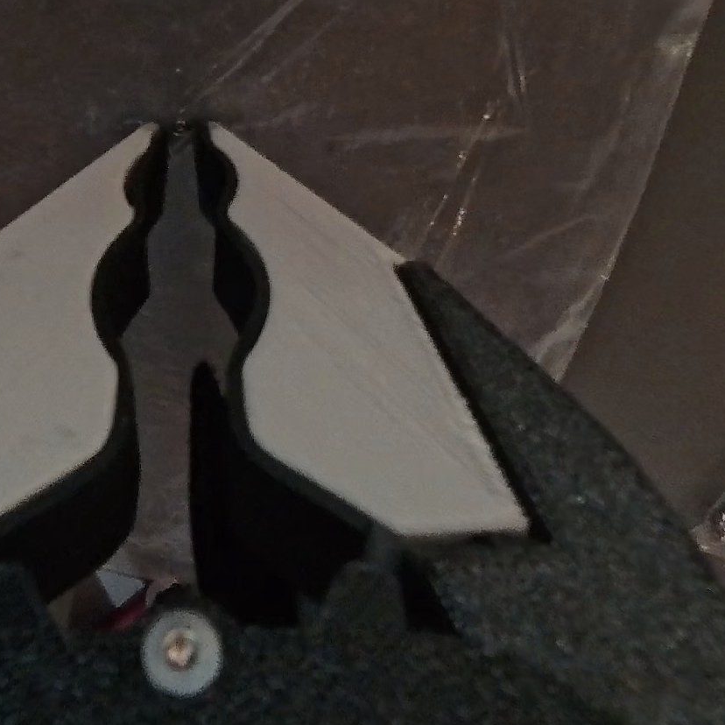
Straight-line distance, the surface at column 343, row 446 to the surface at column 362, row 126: 9.6 cm.
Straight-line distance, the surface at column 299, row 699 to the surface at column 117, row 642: 1.4 cm.
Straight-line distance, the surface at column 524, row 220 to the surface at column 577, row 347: 4.0 cm.
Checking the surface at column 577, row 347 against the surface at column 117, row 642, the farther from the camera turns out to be the surface at column 577, row 347.
